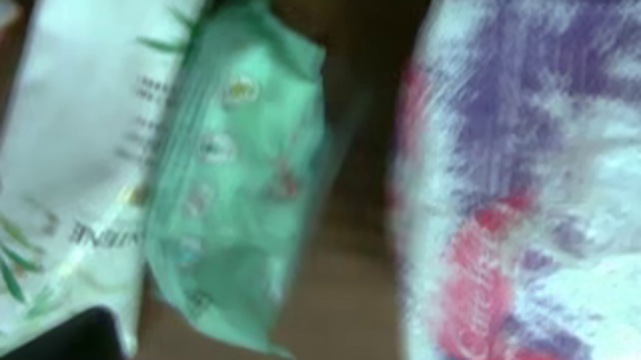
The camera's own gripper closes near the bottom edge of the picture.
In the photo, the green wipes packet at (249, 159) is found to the left of the gripper.
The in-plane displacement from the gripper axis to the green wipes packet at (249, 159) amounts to 5.2 cm to the left and 2.6 cm down.
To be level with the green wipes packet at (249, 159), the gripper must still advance 10.2 cm.
